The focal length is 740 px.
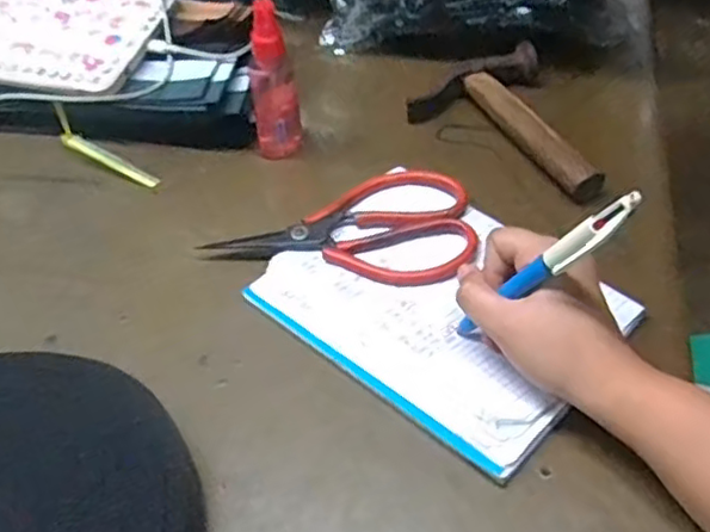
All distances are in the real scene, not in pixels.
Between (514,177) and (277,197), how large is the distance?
0.582 feet

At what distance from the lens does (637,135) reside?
1.800 feet

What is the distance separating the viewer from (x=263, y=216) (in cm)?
53.4

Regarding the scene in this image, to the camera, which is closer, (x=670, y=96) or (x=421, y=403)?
(x=421, y=403)

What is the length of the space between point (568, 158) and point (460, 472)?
251 mm

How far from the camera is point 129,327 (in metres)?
0.470

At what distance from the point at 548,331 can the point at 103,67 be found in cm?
39.7

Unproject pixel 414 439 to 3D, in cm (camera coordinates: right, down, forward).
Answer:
(3.2, 9.4, 39.7)

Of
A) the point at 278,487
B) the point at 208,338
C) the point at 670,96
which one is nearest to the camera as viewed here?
the point at 278,487

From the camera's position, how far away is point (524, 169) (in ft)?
1.808

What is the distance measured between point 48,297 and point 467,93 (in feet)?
1.152

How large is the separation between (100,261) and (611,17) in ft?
1.588

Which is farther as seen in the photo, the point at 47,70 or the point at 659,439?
the point at 47,70

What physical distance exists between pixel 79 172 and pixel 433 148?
27.1 cm

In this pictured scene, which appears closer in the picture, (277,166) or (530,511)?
(530,511)

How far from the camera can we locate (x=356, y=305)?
0.458 meters

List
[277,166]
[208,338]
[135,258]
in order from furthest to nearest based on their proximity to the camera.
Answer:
[277,166] > [135,258] > [208,338]

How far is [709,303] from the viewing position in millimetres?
1360

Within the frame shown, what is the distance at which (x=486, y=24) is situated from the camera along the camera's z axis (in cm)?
63.4

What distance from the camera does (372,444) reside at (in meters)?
0.400

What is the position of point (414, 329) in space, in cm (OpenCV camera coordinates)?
(3.6, 3.8, 44.2)

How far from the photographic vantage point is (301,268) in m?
0.482

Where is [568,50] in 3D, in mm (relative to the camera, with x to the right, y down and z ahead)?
(190, -191, 655)
